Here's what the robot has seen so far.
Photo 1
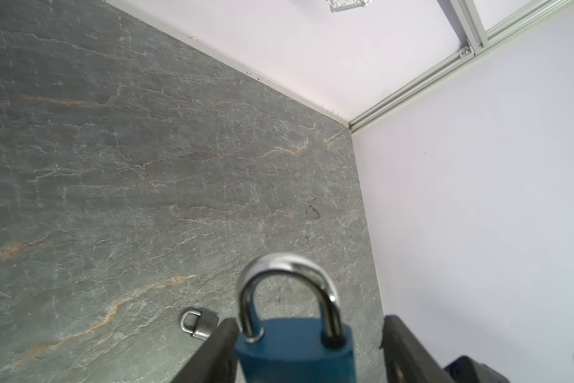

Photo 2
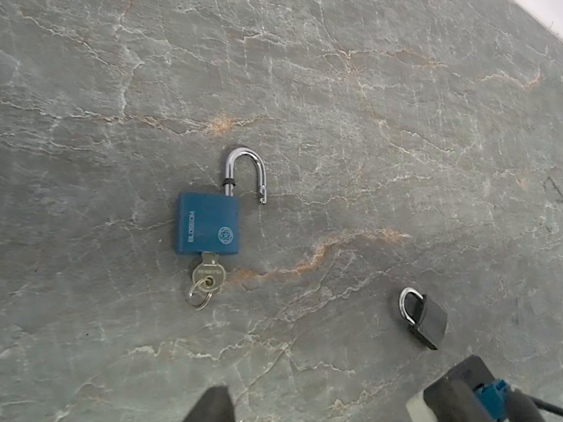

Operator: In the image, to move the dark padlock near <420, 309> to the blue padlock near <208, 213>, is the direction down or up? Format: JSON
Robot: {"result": "up"}
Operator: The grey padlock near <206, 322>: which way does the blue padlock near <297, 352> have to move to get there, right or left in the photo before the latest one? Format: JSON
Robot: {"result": "left"}
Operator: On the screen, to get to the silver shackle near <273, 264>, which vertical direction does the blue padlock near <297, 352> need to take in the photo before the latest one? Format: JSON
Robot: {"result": "up"}
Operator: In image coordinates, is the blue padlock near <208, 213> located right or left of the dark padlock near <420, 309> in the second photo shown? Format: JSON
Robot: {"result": "left"}
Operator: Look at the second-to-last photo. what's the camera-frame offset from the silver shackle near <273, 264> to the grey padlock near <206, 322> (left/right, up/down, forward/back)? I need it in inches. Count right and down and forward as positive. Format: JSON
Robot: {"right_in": -5.3, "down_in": 5.8, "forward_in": 10.2}
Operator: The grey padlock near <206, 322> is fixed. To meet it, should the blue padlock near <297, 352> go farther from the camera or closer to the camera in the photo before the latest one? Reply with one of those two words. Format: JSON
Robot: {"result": "farther"}
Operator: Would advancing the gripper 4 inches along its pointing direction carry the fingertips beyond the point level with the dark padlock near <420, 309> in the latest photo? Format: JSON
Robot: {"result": false}
